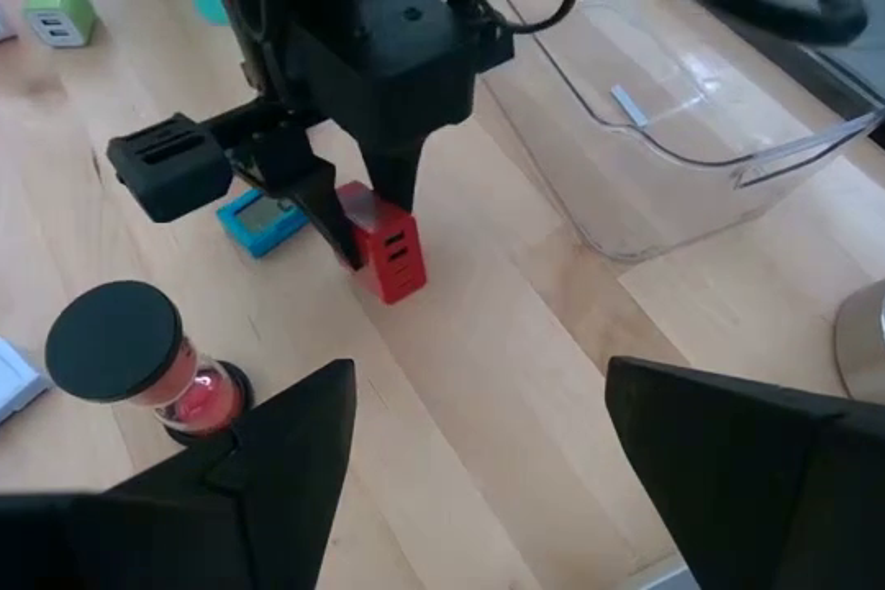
Calling sorted(objects, key=lambda o: o.y) on pixel coordinates with y pointing down, which is first, the red block near 392,276 or the green plug block near 56,27?

The green plug block

Scanning this photo from top to bottom, which do you reach first, the green plug block near 56,27 or the red block near 392,276?

The green plug block

To keep the green plug block near 56,27 in view, which half of the photo should you cover, the left or right?

Right

Does the green plug block near 56,27 lie within pixel columns 0 to width / 2?

Yes

